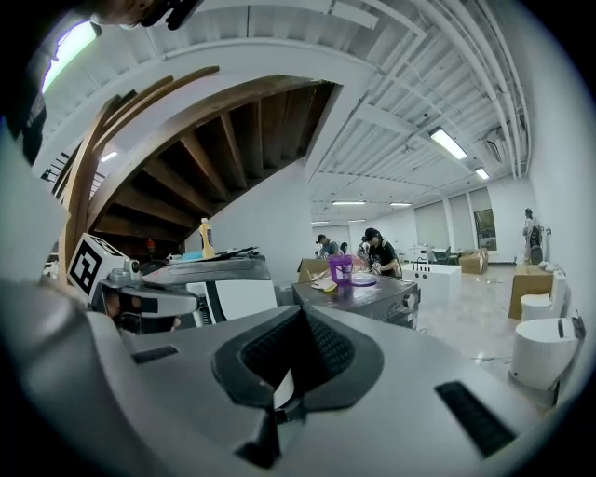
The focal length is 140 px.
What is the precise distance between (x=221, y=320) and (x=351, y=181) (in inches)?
140.03

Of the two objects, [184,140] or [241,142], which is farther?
[241,142]

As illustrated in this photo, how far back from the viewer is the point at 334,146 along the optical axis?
5.367ft

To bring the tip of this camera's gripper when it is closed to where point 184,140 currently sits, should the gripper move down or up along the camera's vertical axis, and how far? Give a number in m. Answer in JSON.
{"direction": "up", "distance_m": 0.626}

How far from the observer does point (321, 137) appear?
1456 mm

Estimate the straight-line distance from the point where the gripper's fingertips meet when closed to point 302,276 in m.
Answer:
1.480

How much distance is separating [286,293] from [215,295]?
104.1 cm

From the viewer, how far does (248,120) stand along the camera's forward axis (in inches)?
33.24

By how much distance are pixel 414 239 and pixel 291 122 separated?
5.732 m

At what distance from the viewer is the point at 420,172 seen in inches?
107.34

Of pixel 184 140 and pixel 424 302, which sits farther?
pixel 424 302

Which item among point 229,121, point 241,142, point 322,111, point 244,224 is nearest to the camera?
point 229,121

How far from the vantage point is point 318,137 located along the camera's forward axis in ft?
4.789

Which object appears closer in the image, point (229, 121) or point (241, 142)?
point (229, 121)

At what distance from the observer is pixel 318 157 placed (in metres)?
1.888

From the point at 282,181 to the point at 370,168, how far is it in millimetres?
1898

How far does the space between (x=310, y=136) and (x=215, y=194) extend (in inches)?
55.24

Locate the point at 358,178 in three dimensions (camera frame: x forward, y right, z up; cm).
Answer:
(300.4, 133.1, 136.5)

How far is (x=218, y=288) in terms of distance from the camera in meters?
0.478

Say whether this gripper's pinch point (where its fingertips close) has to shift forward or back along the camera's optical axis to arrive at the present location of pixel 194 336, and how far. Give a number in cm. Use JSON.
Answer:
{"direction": "back", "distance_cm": 6.1}

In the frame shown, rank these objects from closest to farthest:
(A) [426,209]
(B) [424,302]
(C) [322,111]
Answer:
(C) [322,111] < (B) [424,302] < (A) [426,209]

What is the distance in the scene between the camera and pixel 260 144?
1155 mm

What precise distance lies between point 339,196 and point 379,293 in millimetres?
3945

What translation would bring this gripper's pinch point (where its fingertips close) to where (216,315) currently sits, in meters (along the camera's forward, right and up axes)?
(0.350, -0.323, -0.250)

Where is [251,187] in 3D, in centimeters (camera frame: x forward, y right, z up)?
(177.0, -66.5, 66.2)

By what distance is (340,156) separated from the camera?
225.4 centimetres

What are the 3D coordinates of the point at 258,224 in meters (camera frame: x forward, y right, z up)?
(1.779, -0.561, 0.170)
